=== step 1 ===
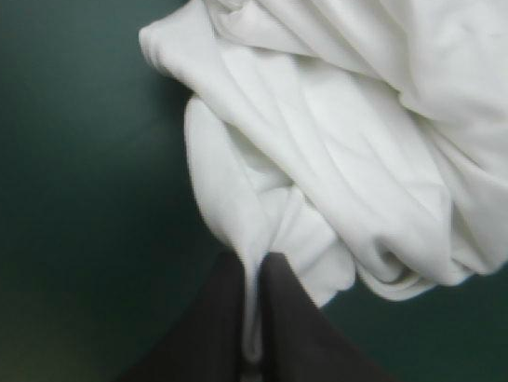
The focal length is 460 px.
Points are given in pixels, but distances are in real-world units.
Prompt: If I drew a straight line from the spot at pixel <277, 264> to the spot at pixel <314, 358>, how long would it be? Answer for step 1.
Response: 3.6cm

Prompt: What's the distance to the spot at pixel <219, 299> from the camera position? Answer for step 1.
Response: 9.2cm

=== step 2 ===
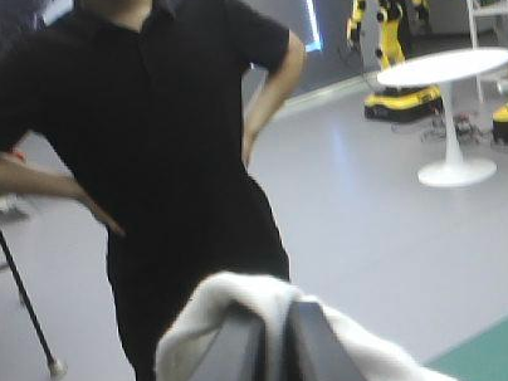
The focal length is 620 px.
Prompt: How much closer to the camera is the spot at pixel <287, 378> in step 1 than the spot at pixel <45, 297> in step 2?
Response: 308.4cm

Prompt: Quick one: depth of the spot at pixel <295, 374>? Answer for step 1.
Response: 6.9cm

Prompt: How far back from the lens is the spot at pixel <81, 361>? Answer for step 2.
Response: 252.5cm

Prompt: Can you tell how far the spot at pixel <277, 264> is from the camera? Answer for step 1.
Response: 10.8cm

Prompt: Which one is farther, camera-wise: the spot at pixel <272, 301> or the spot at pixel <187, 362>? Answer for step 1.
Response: The spot at pixel <272, 301>

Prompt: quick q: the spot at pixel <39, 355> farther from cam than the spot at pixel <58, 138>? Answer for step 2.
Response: Yes

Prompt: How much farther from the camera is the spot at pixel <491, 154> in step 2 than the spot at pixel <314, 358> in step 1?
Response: 335.5cm

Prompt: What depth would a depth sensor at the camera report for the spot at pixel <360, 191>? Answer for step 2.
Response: 335.1cm

